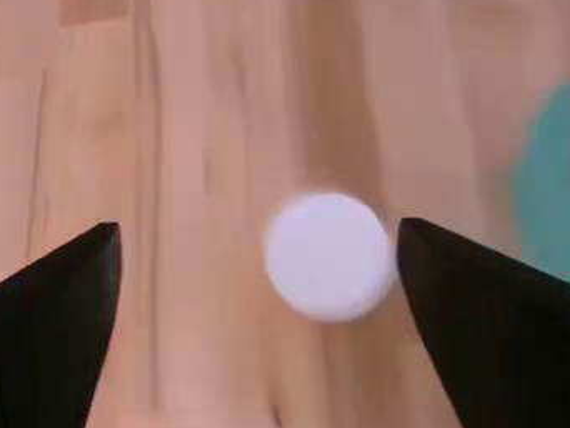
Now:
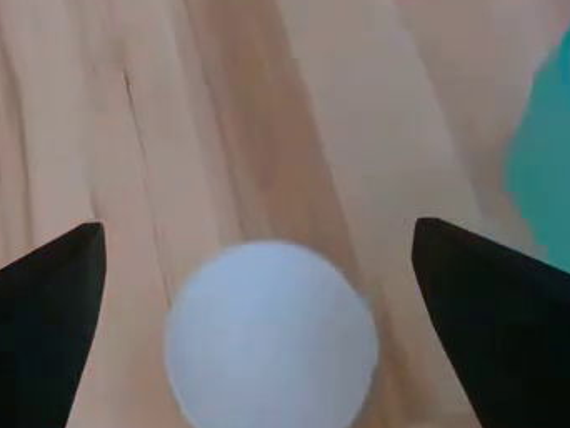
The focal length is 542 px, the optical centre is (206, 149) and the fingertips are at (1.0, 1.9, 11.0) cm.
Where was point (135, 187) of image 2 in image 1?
[238, 154]
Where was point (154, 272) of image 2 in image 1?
[246, 213]
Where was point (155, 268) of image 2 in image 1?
[247, 212]
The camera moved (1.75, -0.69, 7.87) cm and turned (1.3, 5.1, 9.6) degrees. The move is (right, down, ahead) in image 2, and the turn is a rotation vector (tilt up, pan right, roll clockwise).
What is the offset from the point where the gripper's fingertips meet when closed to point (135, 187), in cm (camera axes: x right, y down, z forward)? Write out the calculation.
In image 1: (238, 154)
Lens distortion: small
Corrected for the turn = (238, 154) rotated by (-1.3, -5.1, -9.6) degrees = (191, 165)
Shift in x = 191 − 135 = 56 px
Pixels from centre = 191 − 206 = -15 px
Depth = (focal length × move right − pixels from centre × move ahead) ÷ shift = (542 × 1.75 − (-15) × 7.87) ÷ 56 = (948.5 − (-118.05)) ÷ 56 = 1066.55 ÷ 56 = 19.0 cm
Right of the camera = (x − centre x) × depth ÷ focal length = (135 − 206) × 19.0 ÷ 542 = -2.5 cm
Down from the camera = (y − centre y) × depth ÷ focal length = (187 − 149) × 19.0 ÷ 542 = 1.3 cm
Offset = (right, down, depth) − fingertips = (-2.5, 1.3, 19.0) − (1.0, 1.9, 11.0) = (-3.5, -0.6, 8.0) cm
Would closing now pinch that exact spot? no
